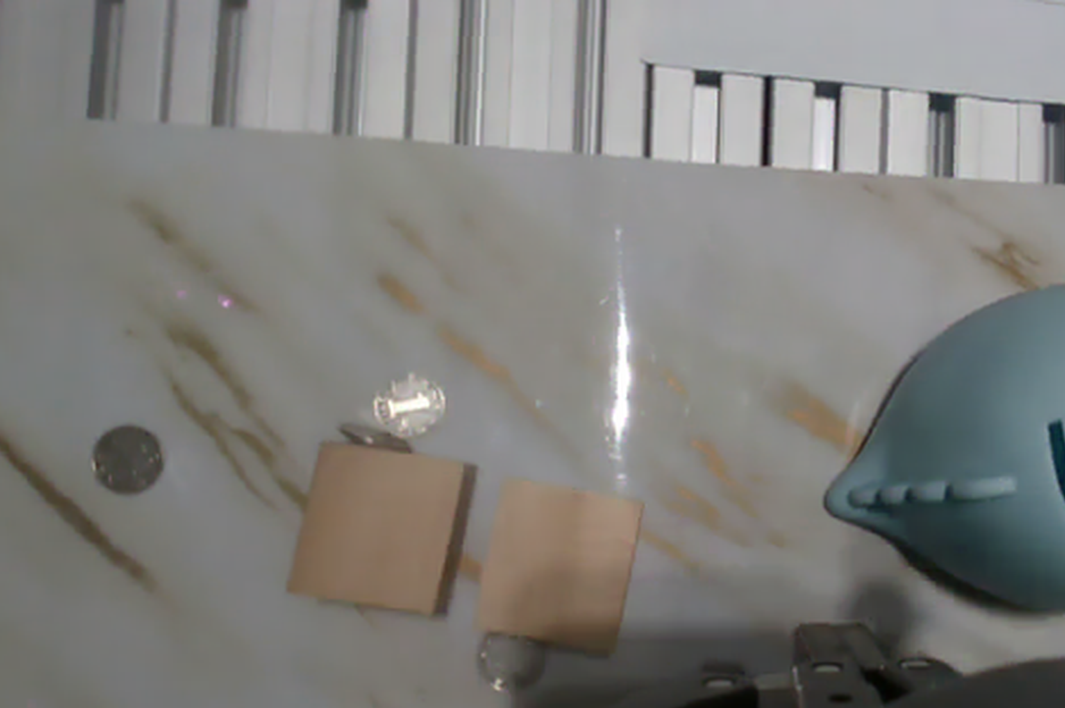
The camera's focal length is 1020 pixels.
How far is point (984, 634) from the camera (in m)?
0.388
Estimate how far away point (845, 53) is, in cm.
40.2
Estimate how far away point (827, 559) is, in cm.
38.7
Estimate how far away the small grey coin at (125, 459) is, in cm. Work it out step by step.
Actual span ≈ 2.5 cm
Edge pixels: (91, 459), (162, 459)
Apparent span = 162 − 91 = 71 px
Distance from the camera = focal length × actual span ÷ apparent span = 1020 × 2.5 ÷ 71 = 35.9 cm
